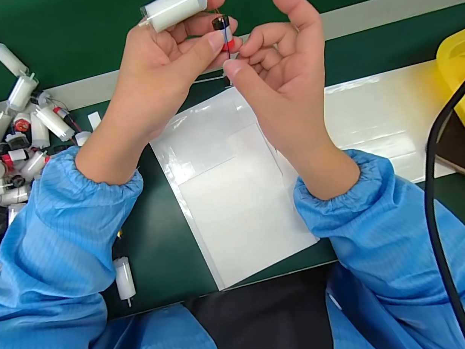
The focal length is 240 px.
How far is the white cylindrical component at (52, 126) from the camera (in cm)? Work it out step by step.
Edges: (37, 107), (70, 139)
True span ≈ 6.3 cm
Apparent span = √((70 − 37)² + (139 − 107)²) = 46 px
Distance from the camera = focal length × true span ÷ apparent span = 240 × 6.3 ÷ 46 = 32.9 cm
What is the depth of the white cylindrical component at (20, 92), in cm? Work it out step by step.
Edges: (33, 73), (12, 110)
True span ≈ 5.9 cm
Apparent span = √((33 − 12)² + (110 − 73)²) = 43 px
Distance from the camera = focal length × true span ÷ apparent span = 240 × 5.9 ÷ 43 = 32.9 cm
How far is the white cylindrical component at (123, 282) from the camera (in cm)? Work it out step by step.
Edges: (119, 257), (130, 307)
True span ≈ 6.6 cm
Apparent span = √((130 − 119)² + (307 − 257)²) = 51 px
Distance from the camera = focal length × true span ÷ apparent span = 240 × 6.6 ÷ 51 = 31.1 cm
